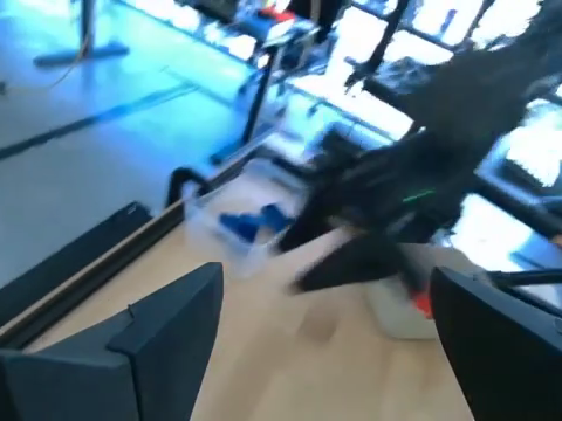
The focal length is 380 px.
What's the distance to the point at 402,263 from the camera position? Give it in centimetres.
30cm
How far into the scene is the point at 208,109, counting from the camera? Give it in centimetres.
289cm
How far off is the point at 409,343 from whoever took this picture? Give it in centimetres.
59cm
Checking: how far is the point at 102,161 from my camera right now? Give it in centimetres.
203cm
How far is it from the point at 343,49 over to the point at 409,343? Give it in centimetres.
319cm
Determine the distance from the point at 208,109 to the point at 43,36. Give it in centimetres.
137cm
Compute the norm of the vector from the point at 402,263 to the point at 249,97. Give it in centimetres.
318cm
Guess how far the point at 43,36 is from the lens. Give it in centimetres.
289cm
